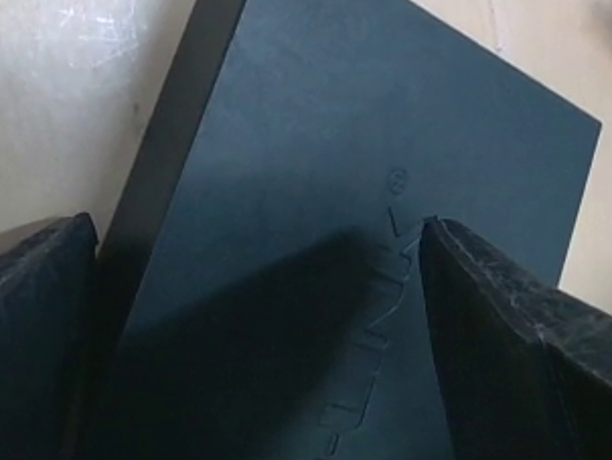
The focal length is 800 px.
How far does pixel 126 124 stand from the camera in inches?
5.94

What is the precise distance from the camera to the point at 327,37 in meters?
0.142

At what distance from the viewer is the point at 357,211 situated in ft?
0.486

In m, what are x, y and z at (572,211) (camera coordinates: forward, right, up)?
(0.177, 0.059, 0.004)

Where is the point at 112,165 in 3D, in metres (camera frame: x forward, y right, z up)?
(0.150, -0.037, 0.012)

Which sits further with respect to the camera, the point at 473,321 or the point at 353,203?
the point at 353,203

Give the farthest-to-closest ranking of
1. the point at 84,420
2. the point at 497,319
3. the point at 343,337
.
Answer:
1. the point at 343,337
2. the point at 84,420
3. the point at 497,319

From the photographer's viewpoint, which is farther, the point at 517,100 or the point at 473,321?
the point at 517,100

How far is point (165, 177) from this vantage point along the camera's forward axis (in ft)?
0.445

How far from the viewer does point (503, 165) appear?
0.165 m

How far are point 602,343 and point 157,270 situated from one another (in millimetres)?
71

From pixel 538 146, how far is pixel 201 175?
0.255 ft

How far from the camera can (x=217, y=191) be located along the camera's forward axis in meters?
0.134

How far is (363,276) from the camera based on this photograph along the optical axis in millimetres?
150

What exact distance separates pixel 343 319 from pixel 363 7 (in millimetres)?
58

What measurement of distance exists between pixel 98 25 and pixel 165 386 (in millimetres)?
67

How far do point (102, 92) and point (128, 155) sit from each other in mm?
13

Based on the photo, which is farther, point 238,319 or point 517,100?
point 517,100

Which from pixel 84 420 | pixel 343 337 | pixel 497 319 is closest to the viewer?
pixel 497 319

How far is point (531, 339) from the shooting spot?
3.50 inches

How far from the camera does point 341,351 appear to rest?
0.490 ft

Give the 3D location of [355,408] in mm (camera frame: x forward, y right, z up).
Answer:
(152, 9, -33)

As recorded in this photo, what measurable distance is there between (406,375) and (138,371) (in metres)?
0.054
